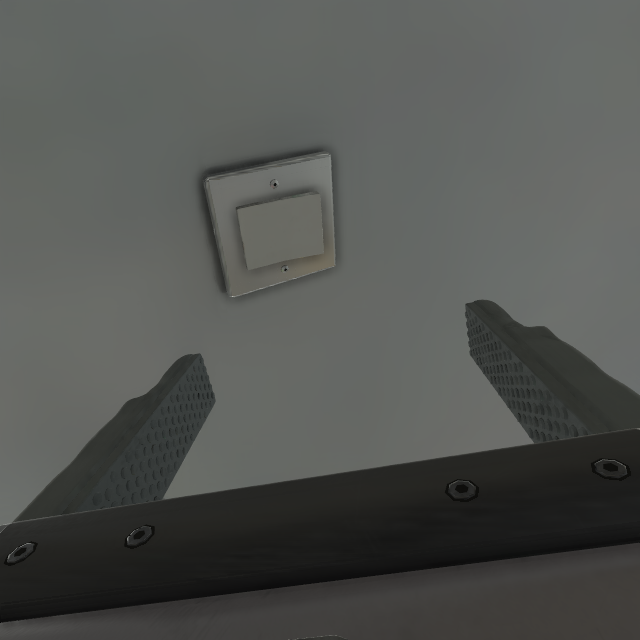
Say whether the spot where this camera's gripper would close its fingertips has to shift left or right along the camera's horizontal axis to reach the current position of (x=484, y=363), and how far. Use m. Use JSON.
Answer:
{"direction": "right", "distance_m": 0.055}

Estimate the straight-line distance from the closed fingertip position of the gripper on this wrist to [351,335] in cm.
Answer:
21.4

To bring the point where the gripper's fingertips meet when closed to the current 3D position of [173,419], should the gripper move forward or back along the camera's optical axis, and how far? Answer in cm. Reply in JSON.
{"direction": "back", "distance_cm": 3.5}

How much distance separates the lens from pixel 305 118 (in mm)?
278

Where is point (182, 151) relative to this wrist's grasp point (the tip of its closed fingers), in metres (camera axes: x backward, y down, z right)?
(-0.070, -0.113, -0.086)

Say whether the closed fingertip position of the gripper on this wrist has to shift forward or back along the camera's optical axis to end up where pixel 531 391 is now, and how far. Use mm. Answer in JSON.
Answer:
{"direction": "back", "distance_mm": 70}

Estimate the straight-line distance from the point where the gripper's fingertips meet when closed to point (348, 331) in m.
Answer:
0.210

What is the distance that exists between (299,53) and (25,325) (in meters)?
0.230

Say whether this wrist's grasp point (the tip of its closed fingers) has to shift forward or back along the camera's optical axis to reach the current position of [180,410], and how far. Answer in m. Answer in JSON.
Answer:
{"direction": "back", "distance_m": 0.027}

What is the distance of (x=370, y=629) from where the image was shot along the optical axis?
4.7 centimetres

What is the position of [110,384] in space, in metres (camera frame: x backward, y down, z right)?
(-0.310, 0.046, -0.148)

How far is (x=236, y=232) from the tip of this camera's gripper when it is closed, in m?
0.137

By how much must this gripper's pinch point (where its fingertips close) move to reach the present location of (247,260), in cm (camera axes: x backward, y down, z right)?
(-10.9, -5.5, -5.5)

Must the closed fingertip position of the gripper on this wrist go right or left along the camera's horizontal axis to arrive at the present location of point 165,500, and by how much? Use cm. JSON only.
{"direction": "left", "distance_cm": 3.3}

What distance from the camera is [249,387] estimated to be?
37.3cm

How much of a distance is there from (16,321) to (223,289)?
4.94 inches

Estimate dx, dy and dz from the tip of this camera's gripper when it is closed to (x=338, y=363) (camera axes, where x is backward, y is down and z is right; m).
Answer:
(-0.224, 0.026, 0.011)

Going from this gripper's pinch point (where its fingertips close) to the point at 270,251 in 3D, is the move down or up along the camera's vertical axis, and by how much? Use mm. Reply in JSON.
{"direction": "up", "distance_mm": 61}

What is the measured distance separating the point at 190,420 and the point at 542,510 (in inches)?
5.23

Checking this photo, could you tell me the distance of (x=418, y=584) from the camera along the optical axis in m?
0.051
